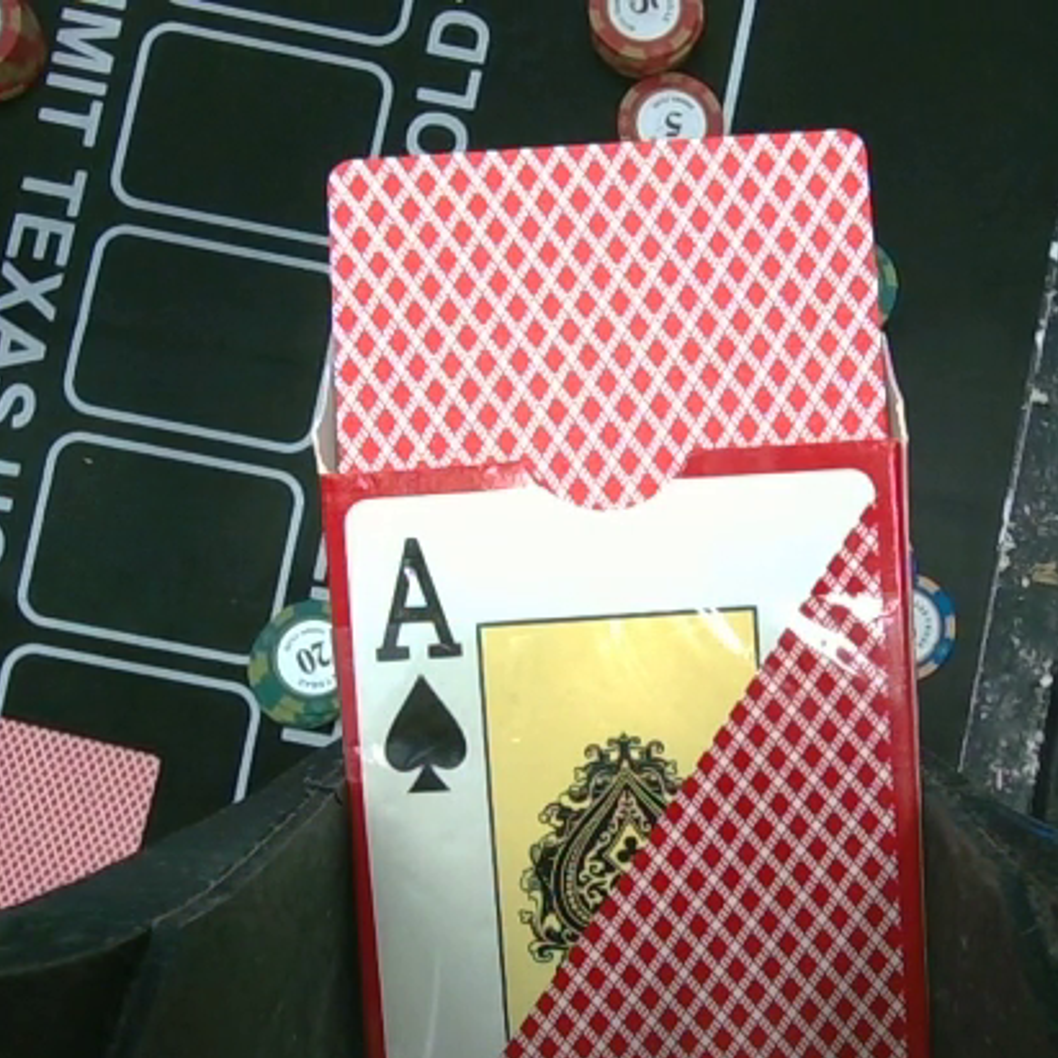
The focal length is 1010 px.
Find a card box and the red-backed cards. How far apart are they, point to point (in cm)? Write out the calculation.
Card box: pixel (649, 902), depth ≈ 11.0 cm
Red-backed cards: pixel (601, 294), depth ≈ 11.4 cm
Gap in the image plane ≈ 6.8 cm
Depth gap = 11.4 − 11.0 = 0.4 cm
Distance = √(gap in the image plane² + depth gap²) = √(6.8² + 0.4²) = 6.8 cm
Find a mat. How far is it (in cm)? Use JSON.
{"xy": [186, 310], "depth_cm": 36.9}
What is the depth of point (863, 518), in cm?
11.1
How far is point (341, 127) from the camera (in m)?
0.373
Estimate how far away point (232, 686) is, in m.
0.364
